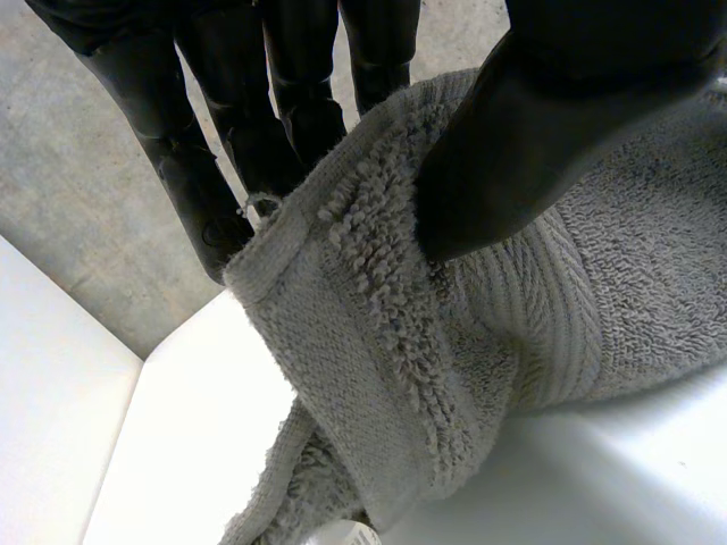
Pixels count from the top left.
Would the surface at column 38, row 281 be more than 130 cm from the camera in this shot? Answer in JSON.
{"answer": false}
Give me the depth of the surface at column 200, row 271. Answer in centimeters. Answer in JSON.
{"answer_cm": 66.5}
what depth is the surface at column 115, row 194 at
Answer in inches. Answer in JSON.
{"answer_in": 23.8}
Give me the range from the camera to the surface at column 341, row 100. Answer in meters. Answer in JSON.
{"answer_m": 0.666}
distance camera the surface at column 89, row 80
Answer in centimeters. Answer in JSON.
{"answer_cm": 56.3}
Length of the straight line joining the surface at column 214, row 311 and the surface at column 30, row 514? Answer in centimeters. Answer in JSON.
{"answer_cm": 31.7}
